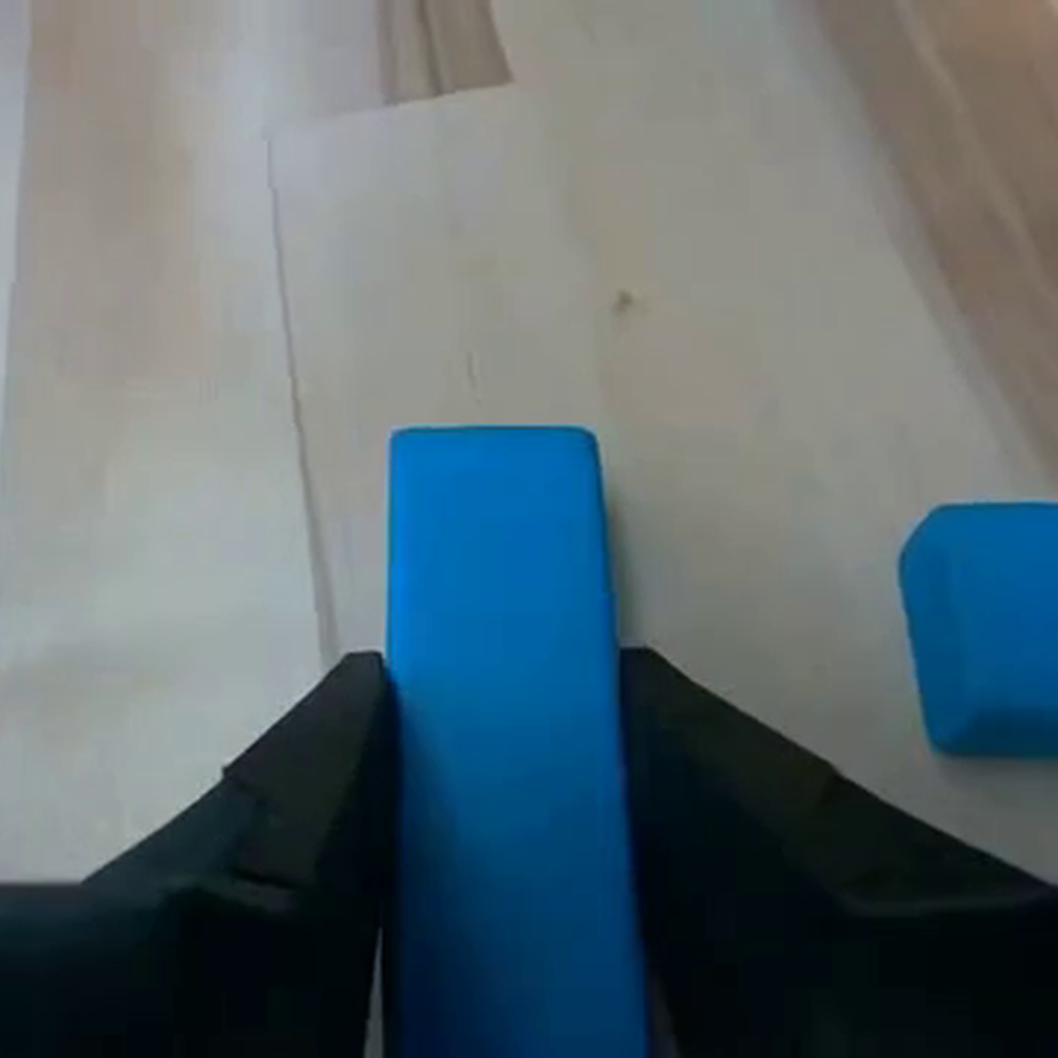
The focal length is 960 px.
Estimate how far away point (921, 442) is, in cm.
12.0
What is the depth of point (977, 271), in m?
0.130
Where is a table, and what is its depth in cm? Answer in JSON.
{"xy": [60, 354], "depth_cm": 13.9}
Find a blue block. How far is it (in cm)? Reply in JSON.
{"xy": [495, 692], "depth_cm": 9.3}
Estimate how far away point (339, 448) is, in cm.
12.8
